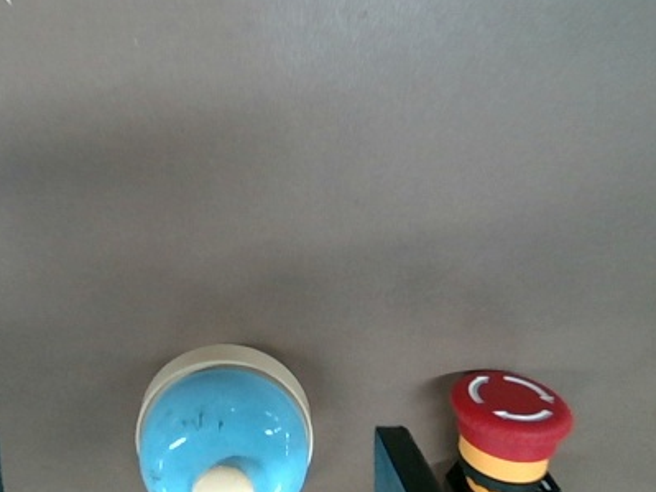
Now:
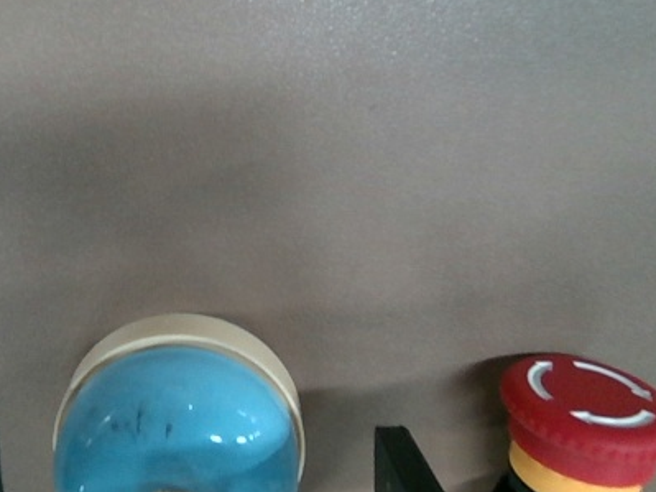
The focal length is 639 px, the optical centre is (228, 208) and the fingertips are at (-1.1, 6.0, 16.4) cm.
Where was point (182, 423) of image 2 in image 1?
[229, 420]
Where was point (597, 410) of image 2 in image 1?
[515, 410]
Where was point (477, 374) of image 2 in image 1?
[436, 386]
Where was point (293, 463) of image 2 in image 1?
[305, 448]
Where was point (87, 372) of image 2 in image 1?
[160, 386]
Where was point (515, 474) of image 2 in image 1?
[462, 458]
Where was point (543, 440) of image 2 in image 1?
[479, 432]
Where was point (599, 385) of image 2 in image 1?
[517, 393]
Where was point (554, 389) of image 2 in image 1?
[486, 396]
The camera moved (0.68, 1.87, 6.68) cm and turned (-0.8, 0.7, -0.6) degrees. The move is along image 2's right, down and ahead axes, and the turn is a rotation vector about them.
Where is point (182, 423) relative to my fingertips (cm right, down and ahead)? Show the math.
Same point in image 1: (229, 420)
Lens distortion: small
With the camera's turn undone = (229, 420) rotated by (0.8, -0.7, 0.6) degrees = (219, 410)
Disparity in x = 219 - 182 = 37 px
Pixels from centre = 219 - 228 = -9 px
Depth = (focal length * move right - pixels from centre * move ahead) / disparity = (639 * 0.68 - (-9) * 6.68) / 37 = (434.52 - (-60.12)) / 37 = 494.64 / 37 = 13.4 cm
Right of the camera = (x - centre x) * depth / focal length = (182 - 228) * 13.4 / 639 = -1.0 cm
Down from the camera = (y - centre y) * depth / focal length = (423 - 208) * 13.4 / 639 = 4.5 cm
From the fingertips = (right, down, depth) - fingertips = (-1.0, 4.5, 13.4) - (-1.1, 6.0, 16.4) = (0.1, -1.5, -3.0) cm
Between the fingers? maybe
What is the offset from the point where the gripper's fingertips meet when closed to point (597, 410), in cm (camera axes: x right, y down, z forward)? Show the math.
Same point in image 1: (515, 410)
Lens distortion: small
With the camera's turn undone = (515, 410) rotated by (0.8, -0.7, 0.6) degrees = (502, 402)
Disparity in x = 502 - 597 = -95 px
Pixels from centre = 502 - 228 = 274 px
Depth = (focal length * move right - pixels from centre * move ahead) / disparity = (639 * 0.68 - 274 * 6.68) / (-95) = (434.52 - 1830.32) / (-95) = -1395.8 / (-95) = 14.7 cm
Right of the camera = (x - centre x) * depth / focal length = (597 - 228) * 14.7 / 639 = 8.5 cm
Down from the camera = (y - centre y) * depth / focal length = (410 - 208) * 14.7 / 639 = 4.6 cm
From the fingertips = (right, down, depth) - fingertips = (8.5, 4.6, 14.7) - (-1.1, 6.0, 16.4) = (9.6, -1.4, -1.7) cm
Between the fingers? no
